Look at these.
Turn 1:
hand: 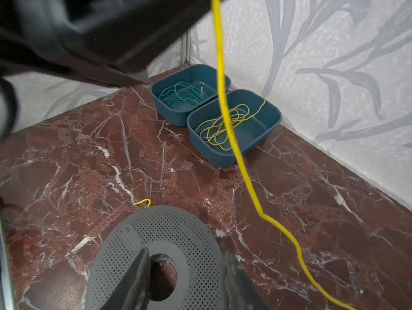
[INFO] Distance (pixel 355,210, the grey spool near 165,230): 42 centimetres.
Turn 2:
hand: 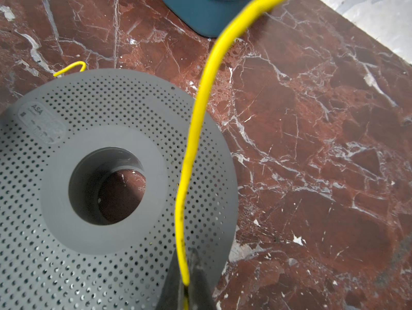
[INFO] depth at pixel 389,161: 28 centimetres.
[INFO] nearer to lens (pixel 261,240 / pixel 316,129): Pixel 261,240.
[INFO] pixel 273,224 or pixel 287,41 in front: Pixel 273,224.
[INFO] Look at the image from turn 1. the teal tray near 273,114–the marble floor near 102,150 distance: 47 centimetres.
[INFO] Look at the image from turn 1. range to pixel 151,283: 29 centimetres.
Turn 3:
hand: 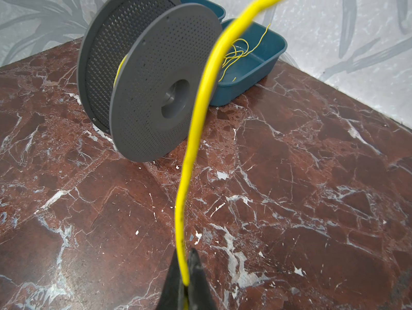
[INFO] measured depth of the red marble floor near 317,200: 31 centimetres.
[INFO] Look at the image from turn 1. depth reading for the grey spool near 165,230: 28 centimetres.
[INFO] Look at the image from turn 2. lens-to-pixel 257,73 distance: 28 centimetres.
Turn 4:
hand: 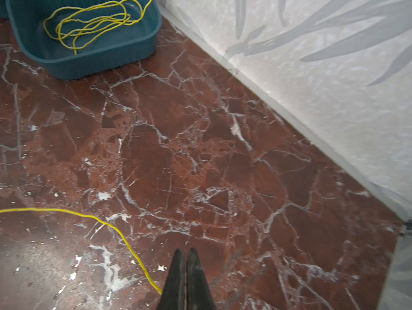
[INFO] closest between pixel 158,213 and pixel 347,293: Pixel 158,213.
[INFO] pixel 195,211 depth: 33 centimetres.
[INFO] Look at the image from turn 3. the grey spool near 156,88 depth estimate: 19 centimetres.
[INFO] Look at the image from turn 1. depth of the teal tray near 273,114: 51 centimetres.
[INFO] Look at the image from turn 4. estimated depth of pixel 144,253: 29 centimetres.
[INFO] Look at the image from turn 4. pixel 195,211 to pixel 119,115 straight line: 23 centimetres.
